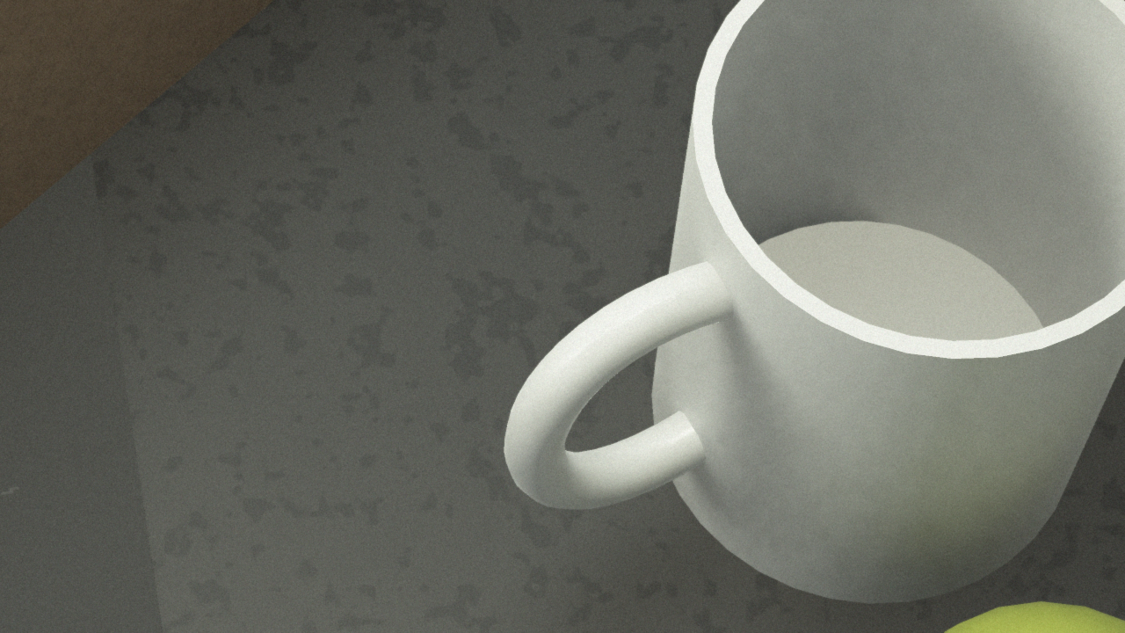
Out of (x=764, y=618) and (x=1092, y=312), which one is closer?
(x=1092, y=312)

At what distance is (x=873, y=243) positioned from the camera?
0.575 meters

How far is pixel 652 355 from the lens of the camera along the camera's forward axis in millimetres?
567

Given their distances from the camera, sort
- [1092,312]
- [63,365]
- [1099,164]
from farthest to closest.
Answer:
[63,365], [1099,164], [1092,312]

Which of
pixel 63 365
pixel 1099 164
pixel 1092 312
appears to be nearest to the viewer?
pixel 1092 312

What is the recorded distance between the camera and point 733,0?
604mm

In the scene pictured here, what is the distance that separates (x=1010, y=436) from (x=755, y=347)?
0.044 metres

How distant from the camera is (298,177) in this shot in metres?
0.581

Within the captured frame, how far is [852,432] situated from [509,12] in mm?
149

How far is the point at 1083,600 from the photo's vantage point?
1.796 ft

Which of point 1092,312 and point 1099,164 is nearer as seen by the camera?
point 1092,312

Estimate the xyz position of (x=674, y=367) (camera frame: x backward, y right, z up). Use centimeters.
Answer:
(-52.7, 1.9, -0.9)

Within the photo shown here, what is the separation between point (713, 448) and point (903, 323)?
0.201 feet

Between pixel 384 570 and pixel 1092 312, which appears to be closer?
pixel 1092 312

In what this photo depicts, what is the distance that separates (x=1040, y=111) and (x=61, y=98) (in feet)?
0.581

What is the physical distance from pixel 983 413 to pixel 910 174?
9.3 cm

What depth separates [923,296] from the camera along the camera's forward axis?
57.0 cm

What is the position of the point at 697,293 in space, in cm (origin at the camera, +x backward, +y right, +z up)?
(-47.7, 2.1, 0.4)

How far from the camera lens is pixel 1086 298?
0.541m

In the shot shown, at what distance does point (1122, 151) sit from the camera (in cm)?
50.7

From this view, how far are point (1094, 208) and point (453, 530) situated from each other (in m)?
0.127

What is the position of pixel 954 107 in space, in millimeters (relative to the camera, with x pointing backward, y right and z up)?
(-537, 69, 37)

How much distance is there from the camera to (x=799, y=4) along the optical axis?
499 millimetres
